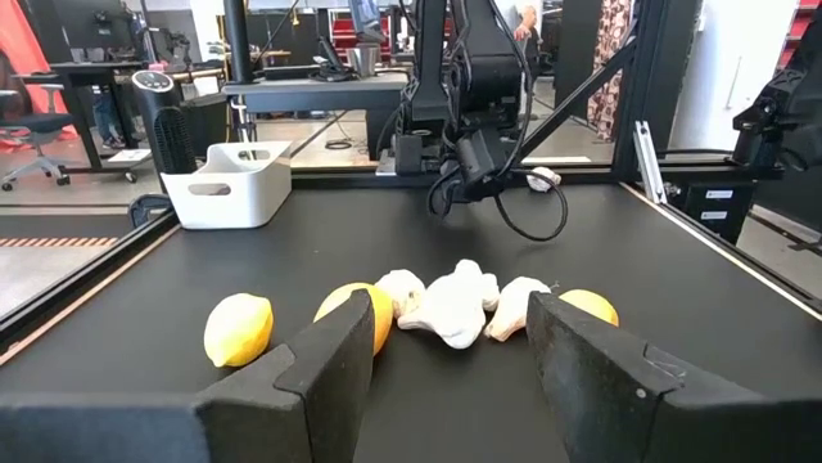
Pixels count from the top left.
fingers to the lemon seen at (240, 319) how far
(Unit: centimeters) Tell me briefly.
approx 26.8 centimeters

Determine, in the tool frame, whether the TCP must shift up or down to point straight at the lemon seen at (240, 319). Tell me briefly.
You'd move down.

